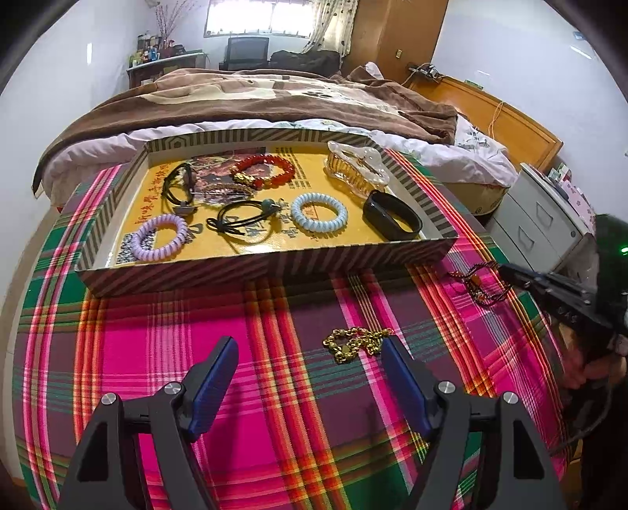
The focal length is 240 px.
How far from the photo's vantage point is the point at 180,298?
154mm

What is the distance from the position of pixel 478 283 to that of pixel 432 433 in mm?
217

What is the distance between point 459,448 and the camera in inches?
1.75

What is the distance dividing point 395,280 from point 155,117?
2.357ft

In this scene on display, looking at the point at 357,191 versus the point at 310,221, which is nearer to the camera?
the point at 310,221

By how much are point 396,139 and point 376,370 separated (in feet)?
2.348

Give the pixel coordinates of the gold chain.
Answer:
(355, 342)

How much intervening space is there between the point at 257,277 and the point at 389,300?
103 mm

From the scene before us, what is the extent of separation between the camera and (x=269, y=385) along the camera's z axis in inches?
5.16

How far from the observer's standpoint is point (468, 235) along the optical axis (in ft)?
0.885

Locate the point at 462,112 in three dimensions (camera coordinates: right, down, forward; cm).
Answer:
(107.8, -115.6, 117.0)

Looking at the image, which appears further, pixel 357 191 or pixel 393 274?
pixel 357 191

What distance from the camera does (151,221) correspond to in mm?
179

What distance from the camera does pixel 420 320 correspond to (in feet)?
0.579

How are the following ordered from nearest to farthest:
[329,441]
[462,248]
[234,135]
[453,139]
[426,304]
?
[329,441] → [426,304] → [462,248] → [234,135] → [453,139]

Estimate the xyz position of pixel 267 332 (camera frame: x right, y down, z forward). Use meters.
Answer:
(-0.029, 0.037, 0.152)

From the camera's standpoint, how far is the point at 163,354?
0.128 m

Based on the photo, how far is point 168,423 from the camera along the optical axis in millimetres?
54
